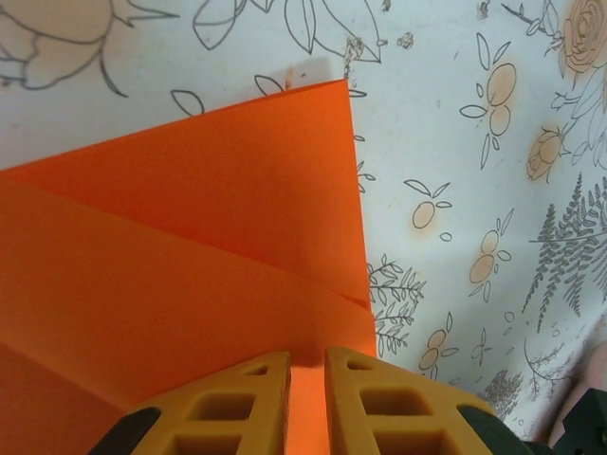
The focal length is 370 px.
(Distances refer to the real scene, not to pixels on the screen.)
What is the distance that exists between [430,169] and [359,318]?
44 millimetres

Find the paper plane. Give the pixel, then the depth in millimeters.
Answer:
(191,246), 67 millimeters

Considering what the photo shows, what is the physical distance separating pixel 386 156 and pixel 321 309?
4.0 centimetres

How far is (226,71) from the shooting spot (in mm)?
64

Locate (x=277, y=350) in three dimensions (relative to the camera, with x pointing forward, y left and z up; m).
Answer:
(0.085, 0.005, -0.028)

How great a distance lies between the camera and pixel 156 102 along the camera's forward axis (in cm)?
6.0

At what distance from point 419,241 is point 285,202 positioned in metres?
0.050

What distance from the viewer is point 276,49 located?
6.8cm

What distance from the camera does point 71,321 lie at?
0.061 meters

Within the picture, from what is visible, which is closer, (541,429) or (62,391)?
(62,391)

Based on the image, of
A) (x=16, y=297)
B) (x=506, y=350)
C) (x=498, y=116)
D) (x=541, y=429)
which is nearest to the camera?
(x=16, y=297)

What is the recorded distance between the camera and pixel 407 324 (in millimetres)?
118

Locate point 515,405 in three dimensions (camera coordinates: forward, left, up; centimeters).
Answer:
(19.5, -11.4, -9.4)

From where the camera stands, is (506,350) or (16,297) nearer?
(16,297)

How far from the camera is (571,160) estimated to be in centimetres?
13.8

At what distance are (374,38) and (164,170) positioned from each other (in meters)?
0.051

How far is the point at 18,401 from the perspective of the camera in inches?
2.49

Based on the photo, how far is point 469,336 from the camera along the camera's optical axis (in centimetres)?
14.3
